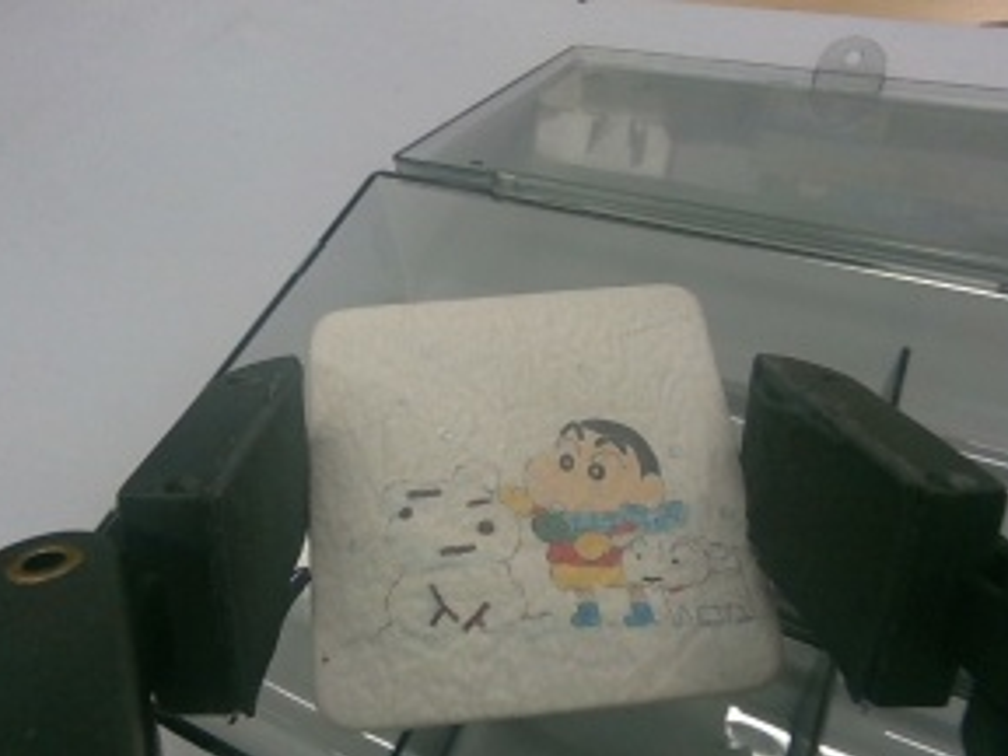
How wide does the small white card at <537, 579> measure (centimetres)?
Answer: 5.1 centimetres.
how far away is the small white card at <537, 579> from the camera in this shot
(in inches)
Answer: 3.4 inches.
